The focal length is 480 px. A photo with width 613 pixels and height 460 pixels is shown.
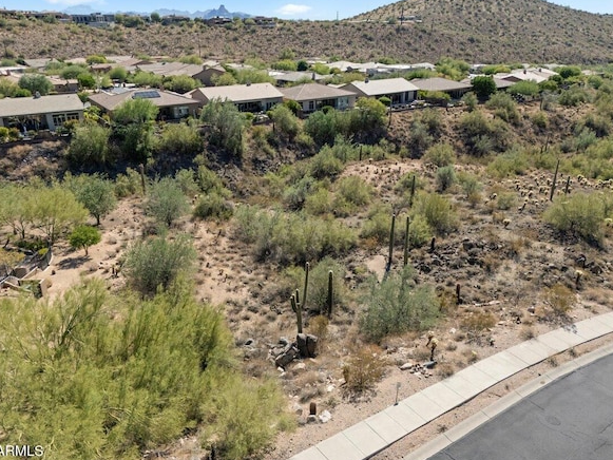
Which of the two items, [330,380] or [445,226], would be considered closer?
[330,380]

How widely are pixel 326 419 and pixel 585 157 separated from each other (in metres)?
45.3

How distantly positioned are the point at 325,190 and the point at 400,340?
65.1 feet

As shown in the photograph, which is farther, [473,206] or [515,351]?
[473,206]

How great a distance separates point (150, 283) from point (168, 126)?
26.7m

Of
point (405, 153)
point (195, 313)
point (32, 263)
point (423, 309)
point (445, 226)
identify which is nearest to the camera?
point (195, 313)

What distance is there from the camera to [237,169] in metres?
46.1

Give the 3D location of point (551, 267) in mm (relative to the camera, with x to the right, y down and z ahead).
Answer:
(12563, 1915, 24967)

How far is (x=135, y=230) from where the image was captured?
3159 centimetres

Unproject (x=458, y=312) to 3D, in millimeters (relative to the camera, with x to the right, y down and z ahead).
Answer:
(6839, 3726, 21840)

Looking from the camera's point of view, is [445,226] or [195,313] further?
[445,226]

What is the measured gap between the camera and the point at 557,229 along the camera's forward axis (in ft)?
96.3

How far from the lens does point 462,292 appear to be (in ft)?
78.2

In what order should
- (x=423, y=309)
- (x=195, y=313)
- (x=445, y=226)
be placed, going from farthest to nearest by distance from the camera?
(x=445, y=226) > (x=423, y=309) > (x=195, y=313)

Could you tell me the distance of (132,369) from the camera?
493 inches

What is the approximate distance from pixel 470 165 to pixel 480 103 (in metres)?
18.3

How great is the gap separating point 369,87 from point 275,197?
26696 mm

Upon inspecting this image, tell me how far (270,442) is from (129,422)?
3.94m

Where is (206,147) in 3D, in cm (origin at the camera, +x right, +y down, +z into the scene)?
(-975, -806, 4614)

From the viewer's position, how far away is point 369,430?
1424cm

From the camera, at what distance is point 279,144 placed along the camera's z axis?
4996cm

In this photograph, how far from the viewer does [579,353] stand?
1809cm

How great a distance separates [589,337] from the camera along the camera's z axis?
19159 millimetres
